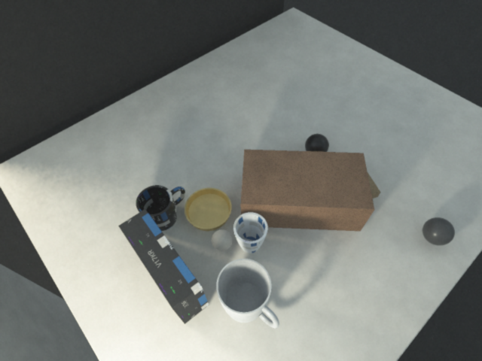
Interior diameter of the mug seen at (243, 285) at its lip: 8.4 cm
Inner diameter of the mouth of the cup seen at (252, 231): 5.6 cm
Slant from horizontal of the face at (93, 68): 90°
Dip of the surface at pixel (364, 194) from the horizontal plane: 0°
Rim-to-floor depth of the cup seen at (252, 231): 7.6 cm
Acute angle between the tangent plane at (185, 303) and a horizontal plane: 89°
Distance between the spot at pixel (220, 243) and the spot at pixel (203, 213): 9.9 cm
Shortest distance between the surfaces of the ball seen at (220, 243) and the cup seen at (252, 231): 1.2 cm
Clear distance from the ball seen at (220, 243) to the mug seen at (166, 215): 9.3 cm
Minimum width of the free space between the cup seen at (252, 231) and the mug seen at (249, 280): 4.1 cm
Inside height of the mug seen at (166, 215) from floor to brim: 7.0 cm
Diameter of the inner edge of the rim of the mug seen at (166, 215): 6.4 cm
